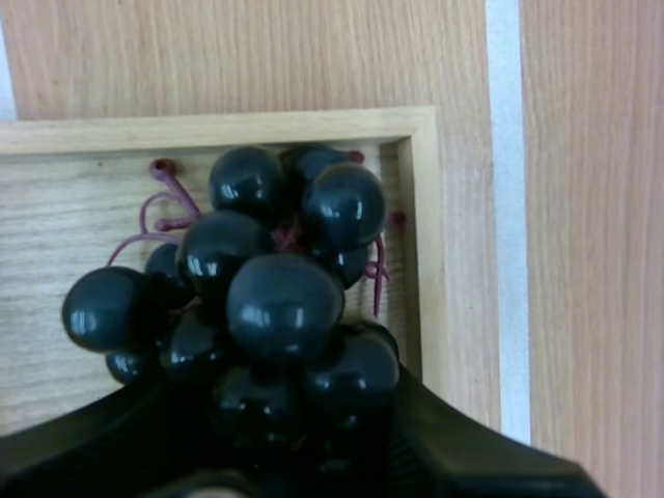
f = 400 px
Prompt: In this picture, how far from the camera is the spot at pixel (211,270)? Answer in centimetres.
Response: 9.2 centimetres

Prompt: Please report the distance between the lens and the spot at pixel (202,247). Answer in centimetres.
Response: 9.2 centimetres

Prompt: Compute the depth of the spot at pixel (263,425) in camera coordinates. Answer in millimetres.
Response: 86 millimetres

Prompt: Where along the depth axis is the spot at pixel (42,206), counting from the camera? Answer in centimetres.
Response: 11.8 centimetres

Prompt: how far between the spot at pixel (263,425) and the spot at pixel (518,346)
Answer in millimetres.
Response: 106 millimetres

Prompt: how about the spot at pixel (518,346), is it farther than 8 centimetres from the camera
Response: Yes

